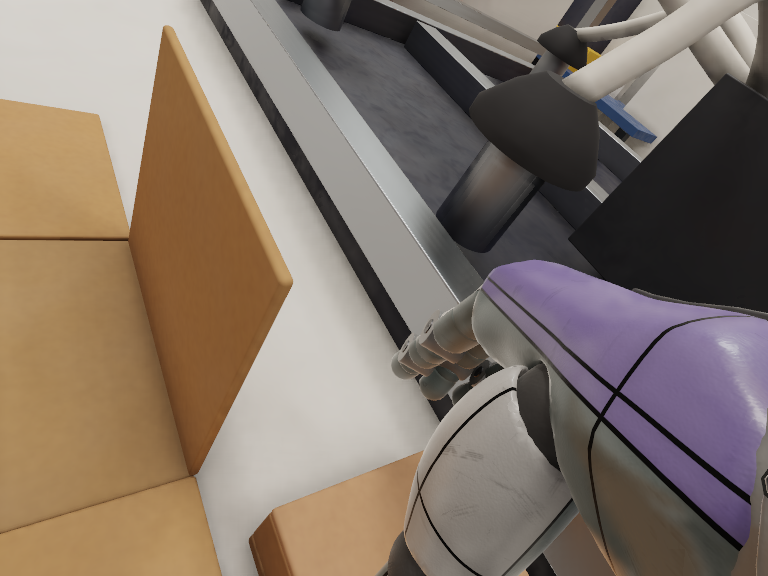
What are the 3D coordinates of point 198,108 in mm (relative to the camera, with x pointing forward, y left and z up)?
(182, 73, 70)

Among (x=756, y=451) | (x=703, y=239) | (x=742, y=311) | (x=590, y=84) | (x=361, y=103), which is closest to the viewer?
(x=756, y=451)

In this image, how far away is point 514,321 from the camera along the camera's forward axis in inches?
4.15

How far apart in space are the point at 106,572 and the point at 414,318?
0.213 metres

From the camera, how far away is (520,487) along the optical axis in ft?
0.267

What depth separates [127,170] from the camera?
0.343 m

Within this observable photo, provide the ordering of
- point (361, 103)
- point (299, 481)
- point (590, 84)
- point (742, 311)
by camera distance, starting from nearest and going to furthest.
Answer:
point (742, 311), point (299, 481), point (590, 84), point (361, 103)

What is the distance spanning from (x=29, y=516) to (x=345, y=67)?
0.611 meters

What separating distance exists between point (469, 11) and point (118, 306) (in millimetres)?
1562

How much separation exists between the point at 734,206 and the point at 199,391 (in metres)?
0.424

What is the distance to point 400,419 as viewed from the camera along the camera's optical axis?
30.5cm

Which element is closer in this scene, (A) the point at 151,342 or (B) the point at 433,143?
(A) the point at 151,342

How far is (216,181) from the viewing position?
0.561 feet

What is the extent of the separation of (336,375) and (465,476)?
22.5 centimetres

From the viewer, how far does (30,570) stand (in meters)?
0.171

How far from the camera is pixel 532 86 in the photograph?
0.324m

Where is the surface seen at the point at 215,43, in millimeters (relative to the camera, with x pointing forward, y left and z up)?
(560, 204, 296)

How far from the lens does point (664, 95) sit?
2.754 metres

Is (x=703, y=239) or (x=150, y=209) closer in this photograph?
(x=150, y=209)

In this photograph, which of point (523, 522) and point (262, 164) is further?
point (262, 164)

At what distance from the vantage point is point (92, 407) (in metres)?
0.220

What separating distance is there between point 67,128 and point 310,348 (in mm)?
241

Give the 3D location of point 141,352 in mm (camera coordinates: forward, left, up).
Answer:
(250, 131, -35)
